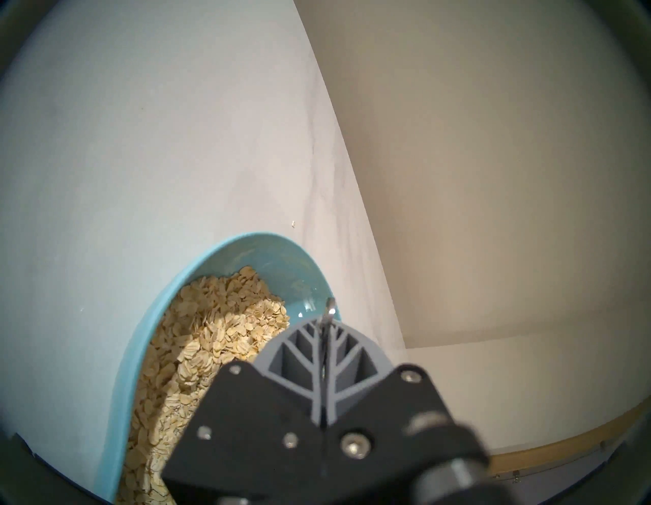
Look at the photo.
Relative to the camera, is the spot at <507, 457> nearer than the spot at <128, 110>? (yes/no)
no

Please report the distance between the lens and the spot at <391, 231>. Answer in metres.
0.992

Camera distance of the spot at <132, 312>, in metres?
0.109

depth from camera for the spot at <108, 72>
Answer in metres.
0.105

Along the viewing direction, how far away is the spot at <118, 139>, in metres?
0.113

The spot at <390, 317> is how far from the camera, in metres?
0.836

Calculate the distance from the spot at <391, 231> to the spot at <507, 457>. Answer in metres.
1.181

